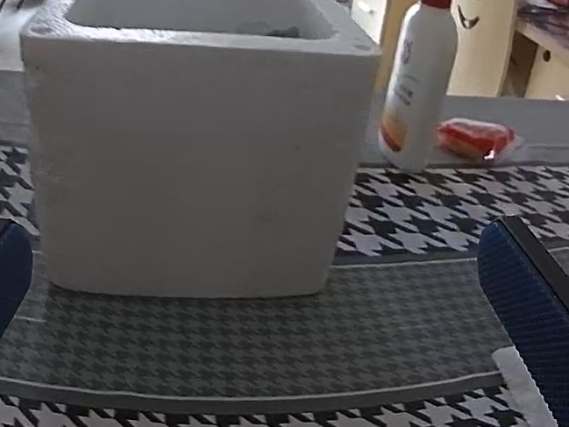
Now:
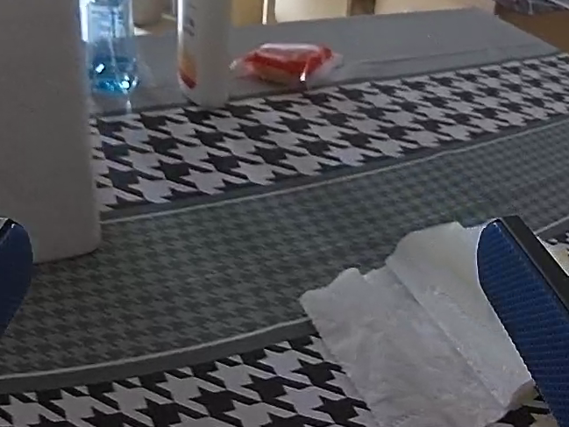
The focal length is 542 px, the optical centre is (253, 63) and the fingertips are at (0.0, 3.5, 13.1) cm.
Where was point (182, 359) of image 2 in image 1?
[397, 397]
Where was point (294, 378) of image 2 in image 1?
[486, 420]
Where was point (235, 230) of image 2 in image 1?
[438, 288]
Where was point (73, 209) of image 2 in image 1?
[315, 256]
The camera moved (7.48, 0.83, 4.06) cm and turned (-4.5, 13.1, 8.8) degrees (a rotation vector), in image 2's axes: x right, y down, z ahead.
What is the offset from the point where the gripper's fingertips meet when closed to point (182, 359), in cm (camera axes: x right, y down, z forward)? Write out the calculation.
Same point in image 1: (397, 397)
Lens distortion: too large to triangulate
Estimated depth ≈ 22.2 cm
Right of the camera ≈ -3.3 cm
Down from the camera ≈ 13.7 cm
From the fingertips = (right, down, depth) − fingertips = (-3.3, 13.7, 22.2) − (0.0, 3.5, 13.1) = (-3.3, 10.2, 9.1) cm
Would closing now pinch that exact spot? no
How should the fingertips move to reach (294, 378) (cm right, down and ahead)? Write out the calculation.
Same point in image 1: (486, 420)
Lens distortion: too large to triangulate
Estimated depth ≈ 21.5 cm
Right of the camera ≈ 1.8 cm
Down from the camera ≈ 14.2 cm
From the fingertips = (right, down, depth) − fingertips = (1.8, 14.2, 21.5) − (0.0, 3.5, 13.1) = (1.8, 10.7, 8.4) cm
Would closing now pinch that exact spot? no
